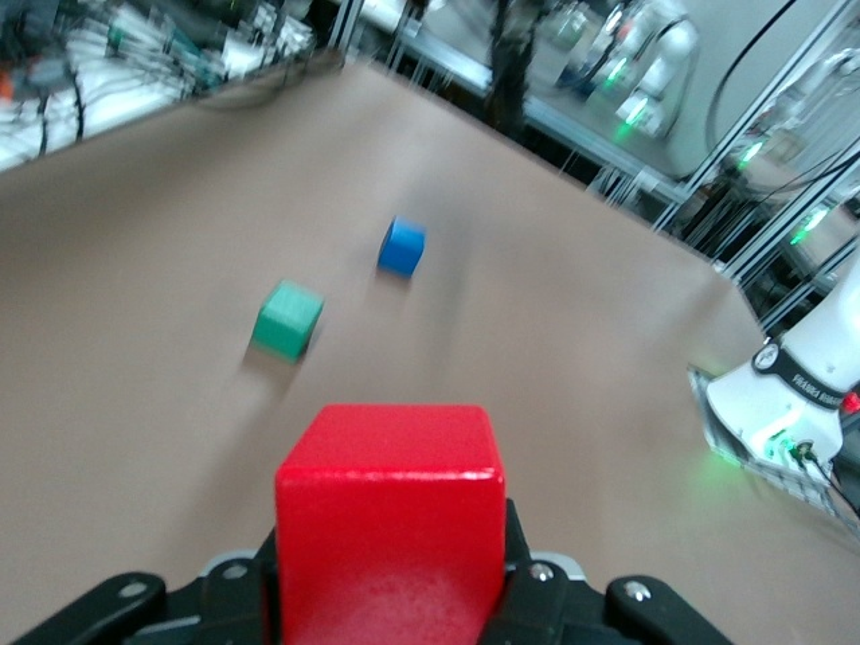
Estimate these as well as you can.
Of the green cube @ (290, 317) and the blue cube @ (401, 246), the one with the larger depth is the blue cube.
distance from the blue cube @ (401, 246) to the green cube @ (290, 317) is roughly 23.2 cm
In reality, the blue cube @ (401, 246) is 5.3 cm wide.
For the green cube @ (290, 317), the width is 5.3 cm.
